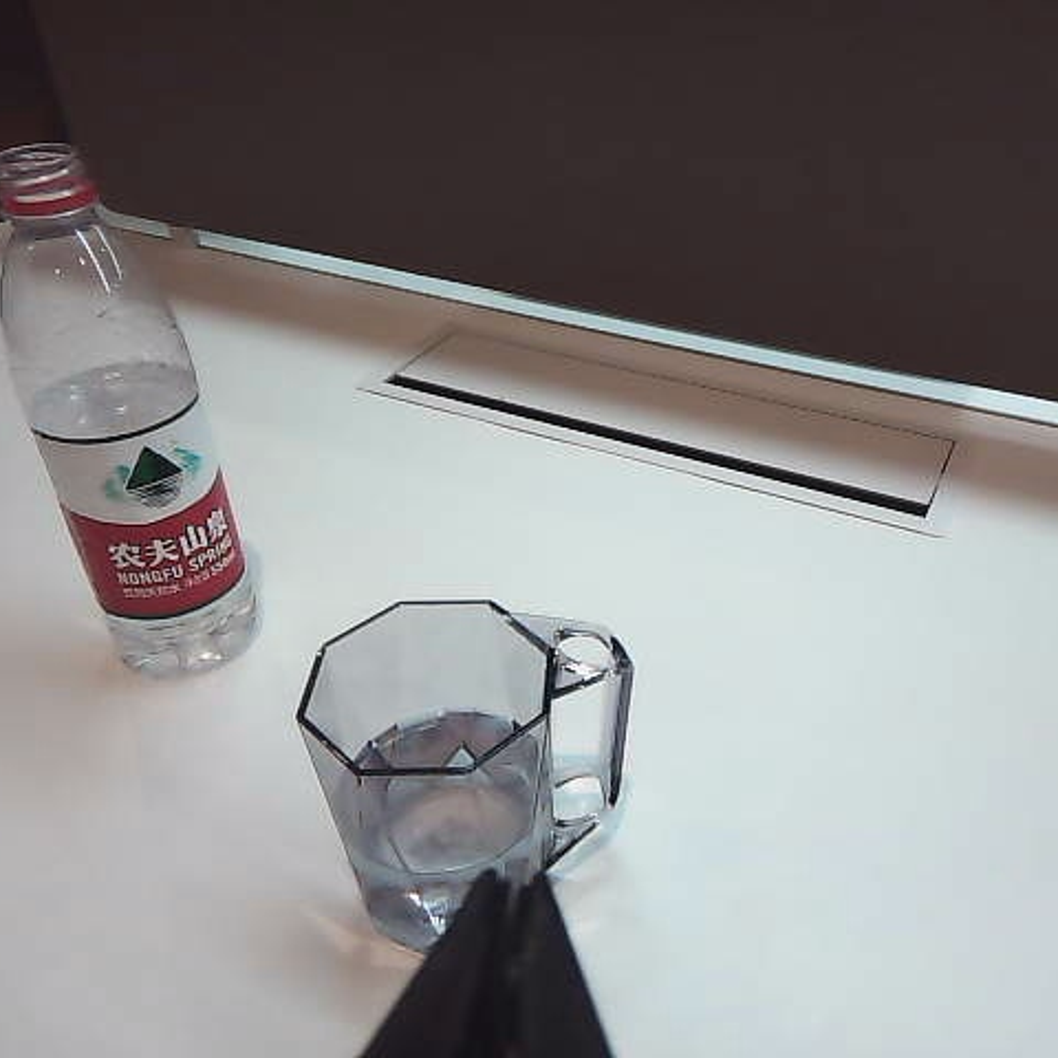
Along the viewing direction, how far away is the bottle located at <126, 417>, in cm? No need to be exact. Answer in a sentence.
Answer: In this image, the depth of the bottle located at <126, 417> is roughly 39 centimeters.
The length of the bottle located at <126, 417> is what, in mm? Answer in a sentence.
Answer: The span of the bottle located at <126, 417> along its longest direction is 226 millimeters.
